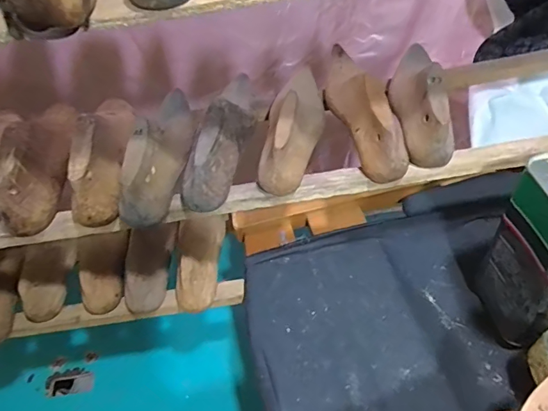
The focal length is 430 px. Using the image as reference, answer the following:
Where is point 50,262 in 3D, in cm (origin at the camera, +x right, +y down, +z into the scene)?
(-34.0, 8.7, 64.9)

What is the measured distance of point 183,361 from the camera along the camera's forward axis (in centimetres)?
85.2

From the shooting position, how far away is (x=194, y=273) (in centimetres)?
61.2

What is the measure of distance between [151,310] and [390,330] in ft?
1.119

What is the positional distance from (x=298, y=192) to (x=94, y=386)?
62.9 centimetres

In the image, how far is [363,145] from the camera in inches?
19.58

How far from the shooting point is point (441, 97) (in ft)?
1.583

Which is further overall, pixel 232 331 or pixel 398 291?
pixel 232 331

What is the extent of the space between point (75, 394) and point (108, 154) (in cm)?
57.2

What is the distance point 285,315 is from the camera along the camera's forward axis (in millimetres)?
588

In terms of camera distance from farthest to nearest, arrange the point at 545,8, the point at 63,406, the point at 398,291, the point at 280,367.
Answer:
the point at 63,406, the point at 545,8, the point at 398,291, the point at 280,367

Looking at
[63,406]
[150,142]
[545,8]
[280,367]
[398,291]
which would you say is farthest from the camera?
[63,406]

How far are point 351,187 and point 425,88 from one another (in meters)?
0.144

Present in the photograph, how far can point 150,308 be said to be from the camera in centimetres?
62.9

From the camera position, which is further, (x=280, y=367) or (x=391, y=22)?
(x=391, y=22)

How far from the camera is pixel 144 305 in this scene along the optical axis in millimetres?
622

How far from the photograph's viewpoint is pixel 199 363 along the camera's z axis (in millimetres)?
845

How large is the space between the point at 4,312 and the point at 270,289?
0.381 m

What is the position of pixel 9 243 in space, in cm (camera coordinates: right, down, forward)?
(-31.3, 4.5, 50.7)

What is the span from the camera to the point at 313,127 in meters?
0.553

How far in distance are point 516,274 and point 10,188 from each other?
1.872 feet

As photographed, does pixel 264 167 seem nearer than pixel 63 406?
Yes

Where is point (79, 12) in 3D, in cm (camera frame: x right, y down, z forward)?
(-14.2, -14.2, 31.3)
